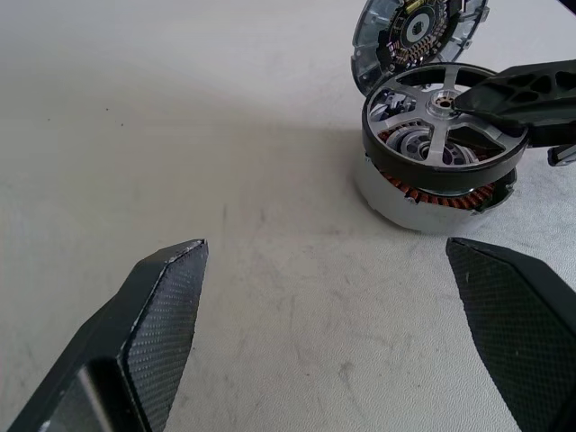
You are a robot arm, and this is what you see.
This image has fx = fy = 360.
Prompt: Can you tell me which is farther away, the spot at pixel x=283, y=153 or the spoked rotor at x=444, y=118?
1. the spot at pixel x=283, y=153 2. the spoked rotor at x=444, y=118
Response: 1.

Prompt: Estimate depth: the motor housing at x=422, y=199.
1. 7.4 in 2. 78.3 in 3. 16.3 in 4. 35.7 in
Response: 1.

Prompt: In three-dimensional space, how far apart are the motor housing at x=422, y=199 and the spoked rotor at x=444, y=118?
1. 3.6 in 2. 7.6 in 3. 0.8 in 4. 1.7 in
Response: 4.

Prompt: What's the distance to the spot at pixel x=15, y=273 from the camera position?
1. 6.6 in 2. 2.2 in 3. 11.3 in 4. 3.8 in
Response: 1.

